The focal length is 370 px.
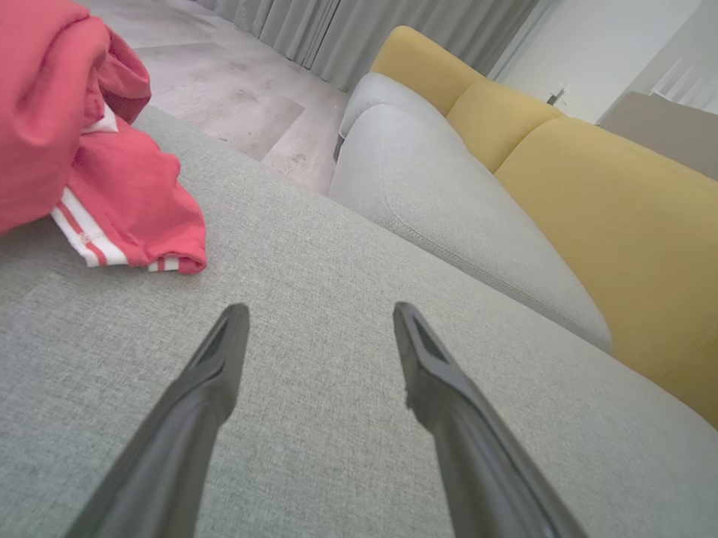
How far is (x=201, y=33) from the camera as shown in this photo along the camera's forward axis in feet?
7.545

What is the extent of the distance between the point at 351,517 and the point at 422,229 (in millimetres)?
498

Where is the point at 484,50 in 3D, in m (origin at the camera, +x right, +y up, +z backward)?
(1.067, 1.878, -3.300)

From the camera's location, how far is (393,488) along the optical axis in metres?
0.166

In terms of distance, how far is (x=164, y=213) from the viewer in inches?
6.97

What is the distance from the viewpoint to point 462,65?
8.549 feet

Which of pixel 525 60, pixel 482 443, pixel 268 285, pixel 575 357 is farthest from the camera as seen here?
pixel 525 60

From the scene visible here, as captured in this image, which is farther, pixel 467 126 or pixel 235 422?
pixel 467 126

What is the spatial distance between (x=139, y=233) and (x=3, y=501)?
0.386 feet

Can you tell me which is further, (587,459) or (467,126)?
(467,126)

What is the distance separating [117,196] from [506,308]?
1.255 ft

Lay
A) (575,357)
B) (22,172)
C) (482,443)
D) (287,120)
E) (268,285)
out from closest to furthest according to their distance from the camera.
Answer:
(482,443)
(22,172)
(268,285)
(575,357)
(287,120)

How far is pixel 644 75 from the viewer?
1.630 metres

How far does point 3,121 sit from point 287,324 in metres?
0.150

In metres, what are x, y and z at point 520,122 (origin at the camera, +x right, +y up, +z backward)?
(0.682, 0.625, -1.651)

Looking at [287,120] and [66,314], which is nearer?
[66,314]

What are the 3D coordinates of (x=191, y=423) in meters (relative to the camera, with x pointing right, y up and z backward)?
(-0.031, -0.029, -0.064)

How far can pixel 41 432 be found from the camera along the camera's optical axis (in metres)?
0.108

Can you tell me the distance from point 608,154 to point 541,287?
2.266 ft

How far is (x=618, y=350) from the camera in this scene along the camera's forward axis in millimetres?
781

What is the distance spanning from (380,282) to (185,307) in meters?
0.158

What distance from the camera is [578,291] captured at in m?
0.779

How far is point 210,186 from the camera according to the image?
27.4 centimetres
